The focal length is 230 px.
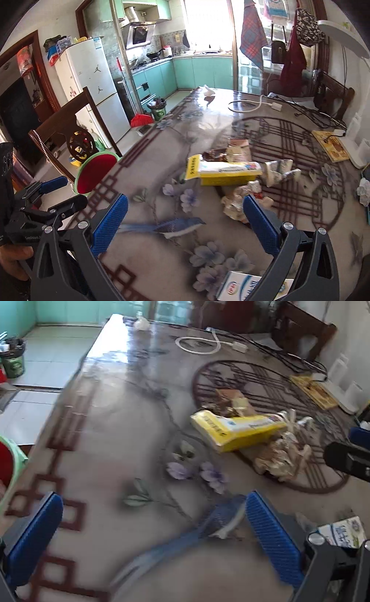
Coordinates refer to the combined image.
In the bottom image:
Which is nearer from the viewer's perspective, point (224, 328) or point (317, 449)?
point (317, 449)

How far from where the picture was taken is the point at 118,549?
0.216m

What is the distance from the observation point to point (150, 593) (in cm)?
19.5

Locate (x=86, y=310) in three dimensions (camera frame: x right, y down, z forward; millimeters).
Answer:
(-1124, -1649, 2087)

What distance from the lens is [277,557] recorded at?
0.266 feet

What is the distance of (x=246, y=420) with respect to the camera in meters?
0.327

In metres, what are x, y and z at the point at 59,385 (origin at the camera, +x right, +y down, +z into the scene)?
(-0.933, -0.485, 1.457)

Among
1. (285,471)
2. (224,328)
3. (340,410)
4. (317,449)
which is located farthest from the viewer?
(224,328)

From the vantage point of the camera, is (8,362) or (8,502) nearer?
(8,502)

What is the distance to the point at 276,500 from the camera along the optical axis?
31.1 cm

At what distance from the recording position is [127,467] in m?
0.286

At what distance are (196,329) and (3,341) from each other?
1640 millimetres

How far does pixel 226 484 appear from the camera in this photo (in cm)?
30.9

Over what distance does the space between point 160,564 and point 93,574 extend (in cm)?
7.1

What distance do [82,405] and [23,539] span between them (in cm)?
31.3

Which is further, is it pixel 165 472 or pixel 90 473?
pixel 165 472

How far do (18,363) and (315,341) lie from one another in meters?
2.005

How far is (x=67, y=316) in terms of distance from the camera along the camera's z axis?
2088 mm

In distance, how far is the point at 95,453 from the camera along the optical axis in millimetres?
286

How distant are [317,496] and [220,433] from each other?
0.705 feet

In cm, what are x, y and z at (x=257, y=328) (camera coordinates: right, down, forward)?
(46.6, -73.0, 118.0)

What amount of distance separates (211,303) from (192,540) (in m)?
1.211

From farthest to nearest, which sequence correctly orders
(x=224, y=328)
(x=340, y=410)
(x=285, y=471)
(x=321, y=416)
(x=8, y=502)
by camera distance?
(x=224, y=328), (x=340, y=410), (x=321, y=416), (x=285, y=471), (x=8, y=502)
